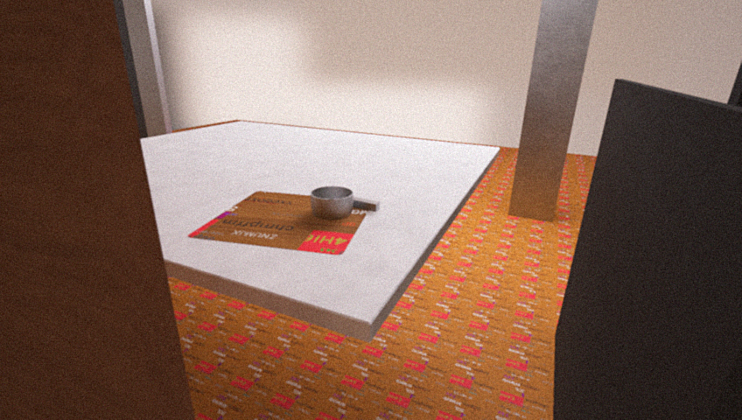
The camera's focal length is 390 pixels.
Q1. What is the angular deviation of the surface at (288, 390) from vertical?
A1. 90 deg

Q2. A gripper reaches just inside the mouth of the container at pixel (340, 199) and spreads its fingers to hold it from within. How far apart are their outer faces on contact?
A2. 3 in

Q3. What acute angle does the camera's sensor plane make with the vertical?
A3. 21 deg

